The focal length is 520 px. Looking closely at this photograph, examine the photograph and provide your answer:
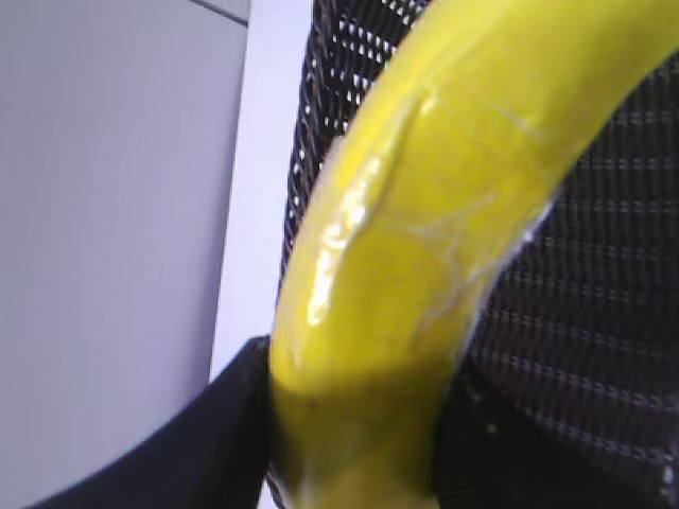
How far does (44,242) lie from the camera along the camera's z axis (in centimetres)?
56.0

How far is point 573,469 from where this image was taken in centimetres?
7.0

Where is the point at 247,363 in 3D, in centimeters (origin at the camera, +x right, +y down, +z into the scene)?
(-1.9, 2.4, 10.3)

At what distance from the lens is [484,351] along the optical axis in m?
0.286

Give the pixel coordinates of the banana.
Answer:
(424, 244)

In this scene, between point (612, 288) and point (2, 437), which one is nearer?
point (612, 288)

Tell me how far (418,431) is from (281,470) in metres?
0.028

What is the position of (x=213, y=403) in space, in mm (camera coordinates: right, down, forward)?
(-22, 28, 88)

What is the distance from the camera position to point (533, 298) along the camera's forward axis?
27.2 centimetres

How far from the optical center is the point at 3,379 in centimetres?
54.4

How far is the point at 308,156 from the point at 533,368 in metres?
0.212

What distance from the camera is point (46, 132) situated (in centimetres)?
55.4

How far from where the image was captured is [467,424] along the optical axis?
0.085 metres

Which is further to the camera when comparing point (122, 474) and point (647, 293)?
point (647, 293)

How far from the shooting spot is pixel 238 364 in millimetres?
103

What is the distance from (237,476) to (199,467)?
1.6cm

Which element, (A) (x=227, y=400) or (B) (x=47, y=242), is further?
(B) (x=47, y=242)

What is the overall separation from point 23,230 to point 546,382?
527mm
